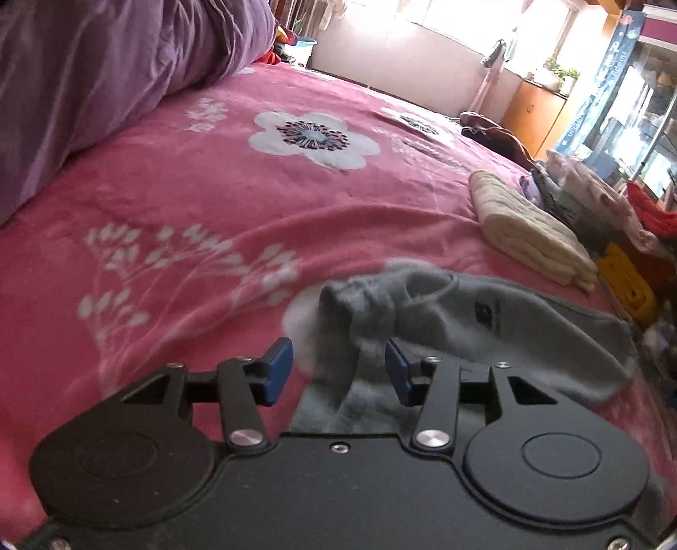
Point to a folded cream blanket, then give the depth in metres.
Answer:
(529, 233), 0.373 metres

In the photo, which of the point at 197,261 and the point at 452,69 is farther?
the point at 452,69

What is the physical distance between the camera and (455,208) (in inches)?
16.30

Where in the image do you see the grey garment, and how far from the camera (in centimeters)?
(478, 322), 27.2 centimeters

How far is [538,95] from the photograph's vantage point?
2123 mm

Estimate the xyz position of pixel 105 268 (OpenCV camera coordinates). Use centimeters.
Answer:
(-18.9, -0.4, 20.0)

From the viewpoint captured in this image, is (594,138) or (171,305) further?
(594,138)

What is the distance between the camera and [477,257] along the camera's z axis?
0.355 meters

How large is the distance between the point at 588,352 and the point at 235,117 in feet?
1.984

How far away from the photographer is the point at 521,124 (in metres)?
2.368

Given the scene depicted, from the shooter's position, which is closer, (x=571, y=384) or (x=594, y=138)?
(x=571, y=384)

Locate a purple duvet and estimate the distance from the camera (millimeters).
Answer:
(106, 76), 212 millimeters

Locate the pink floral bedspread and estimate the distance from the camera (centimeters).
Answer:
(212, 191), 29.7 centimeters

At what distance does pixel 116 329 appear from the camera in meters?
0.173

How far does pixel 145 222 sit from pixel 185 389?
0.223m

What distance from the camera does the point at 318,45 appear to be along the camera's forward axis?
8.245 ft

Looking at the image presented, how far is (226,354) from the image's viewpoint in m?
0.191

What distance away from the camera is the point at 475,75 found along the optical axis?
249.2cm

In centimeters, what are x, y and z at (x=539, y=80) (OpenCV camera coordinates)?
(181.2, -176.5, 204.5)

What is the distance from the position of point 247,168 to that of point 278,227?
0.120 m

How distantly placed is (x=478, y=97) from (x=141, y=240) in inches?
130.18
